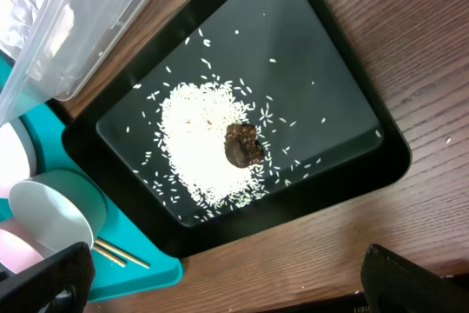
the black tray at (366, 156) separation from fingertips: 19.3 centimeters.
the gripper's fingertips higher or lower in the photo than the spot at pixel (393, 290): Higher.
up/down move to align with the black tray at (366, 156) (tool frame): Down 3.0 centimeters.
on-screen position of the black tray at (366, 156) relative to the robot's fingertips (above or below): Above.
